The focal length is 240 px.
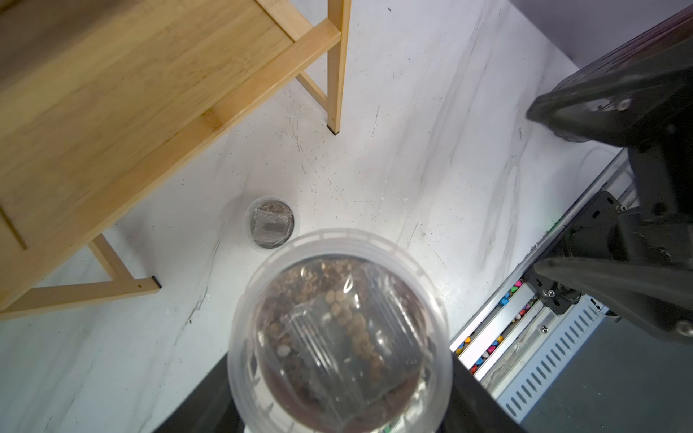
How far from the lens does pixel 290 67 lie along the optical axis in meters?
0.21

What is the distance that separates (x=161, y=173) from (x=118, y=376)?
306mm

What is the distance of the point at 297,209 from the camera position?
1.217 ft

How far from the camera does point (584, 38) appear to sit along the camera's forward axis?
44.4 cm

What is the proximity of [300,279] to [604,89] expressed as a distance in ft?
0.61

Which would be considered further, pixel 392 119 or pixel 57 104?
pixel 392 119

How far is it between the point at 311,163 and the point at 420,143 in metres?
0.18

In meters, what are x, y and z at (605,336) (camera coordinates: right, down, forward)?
(0.388, 0.168, 0.355)

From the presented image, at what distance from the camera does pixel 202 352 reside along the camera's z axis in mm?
330

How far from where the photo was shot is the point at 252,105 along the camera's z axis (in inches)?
8.16

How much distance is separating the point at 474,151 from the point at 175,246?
0.48 meters

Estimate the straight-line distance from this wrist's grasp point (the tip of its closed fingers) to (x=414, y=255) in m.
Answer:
0.29

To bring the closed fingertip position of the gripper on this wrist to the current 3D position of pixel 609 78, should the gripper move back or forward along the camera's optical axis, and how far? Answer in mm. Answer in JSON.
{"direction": "forward", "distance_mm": 36}

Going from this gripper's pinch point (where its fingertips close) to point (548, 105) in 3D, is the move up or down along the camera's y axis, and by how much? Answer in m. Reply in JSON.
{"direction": "up", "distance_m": 0.112}

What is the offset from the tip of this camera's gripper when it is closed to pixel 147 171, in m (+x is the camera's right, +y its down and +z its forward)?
(-0.152, -0.081, 0.096)

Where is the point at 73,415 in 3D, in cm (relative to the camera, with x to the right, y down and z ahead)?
(-34.2, 24.3, 31.0)

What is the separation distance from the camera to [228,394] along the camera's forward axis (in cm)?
7.0

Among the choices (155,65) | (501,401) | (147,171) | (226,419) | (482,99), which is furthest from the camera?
(482,99)

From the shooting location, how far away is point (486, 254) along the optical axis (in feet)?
1.22

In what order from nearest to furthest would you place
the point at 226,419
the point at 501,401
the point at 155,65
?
the point at 226,419 → the point at 155,65 → the point at 501,401

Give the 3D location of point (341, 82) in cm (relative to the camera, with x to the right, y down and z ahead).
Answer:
(0.2, -14.6, 28.8)

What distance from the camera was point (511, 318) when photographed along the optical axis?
0.36m

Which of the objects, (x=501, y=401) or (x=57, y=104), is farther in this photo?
(x=501, y=401)

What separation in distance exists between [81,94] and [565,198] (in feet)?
2.03

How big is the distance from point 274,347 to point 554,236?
1.553ft

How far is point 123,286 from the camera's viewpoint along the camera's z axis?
289 millimetres

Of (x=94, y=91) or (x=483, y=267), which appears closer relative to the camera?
(x=94, y=91)
